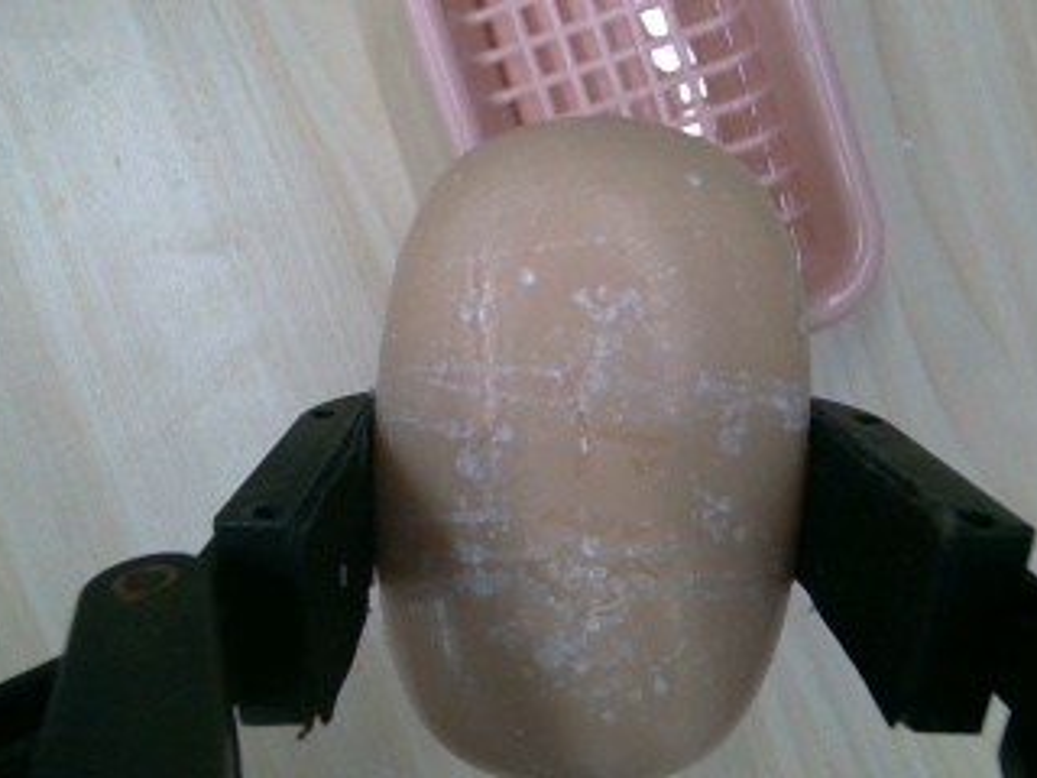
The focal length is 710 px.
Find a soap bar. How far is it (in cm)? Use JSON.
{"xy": [594, 387], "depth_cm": 7.4}
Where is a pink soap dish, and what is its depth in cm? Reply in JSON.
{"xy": [704, 66], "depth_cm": 16.6}
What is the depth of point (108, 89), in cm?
18.0
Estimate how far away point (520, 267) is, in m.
0.074
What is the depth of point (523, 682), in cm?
7.7
